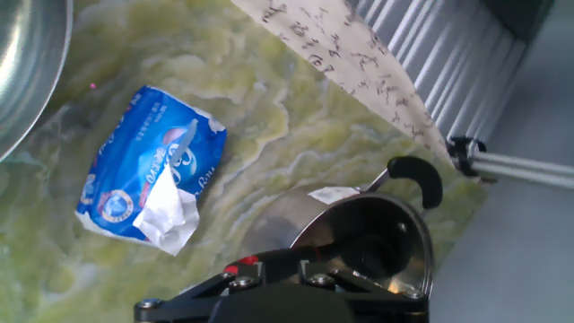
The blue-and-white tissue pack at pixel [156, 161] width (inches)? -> 4.3 in
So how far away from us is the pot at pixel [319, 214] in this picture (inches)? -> 15.6 in
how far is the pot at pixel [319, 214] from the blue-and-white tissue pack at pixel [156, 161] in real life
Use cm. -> 16.7 cm
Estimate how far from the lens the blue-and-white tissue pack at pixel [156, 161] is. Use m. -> 0.393 m
